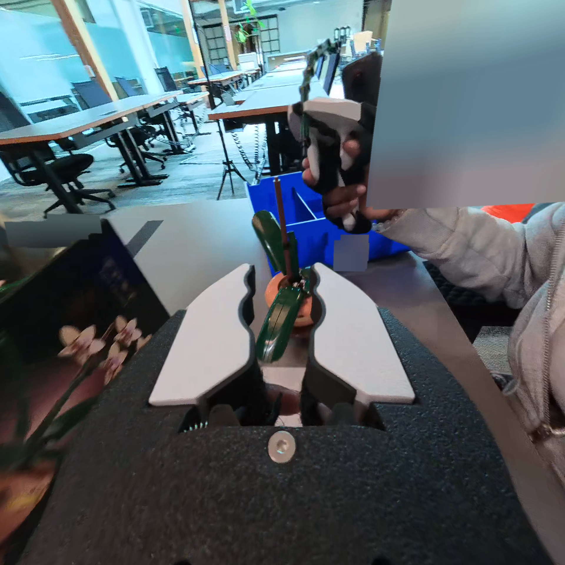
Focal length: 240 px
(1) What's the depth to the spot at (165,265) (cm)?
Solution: Estimated at 47.9 cm.
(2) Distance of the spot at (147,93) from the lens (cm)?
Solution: 492.9 cm from the camera.
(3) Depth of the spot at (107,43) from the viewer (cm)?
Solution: It's about 421.3 cm away.
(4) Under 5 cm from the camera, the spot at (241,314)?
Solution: nope
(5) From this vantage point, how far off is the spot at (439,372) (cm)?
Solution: Roughly 6.8 cm from the viewpoint.
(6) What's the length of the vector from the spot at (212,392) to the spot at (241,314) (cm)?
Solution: They're about 3.2 cm apart.
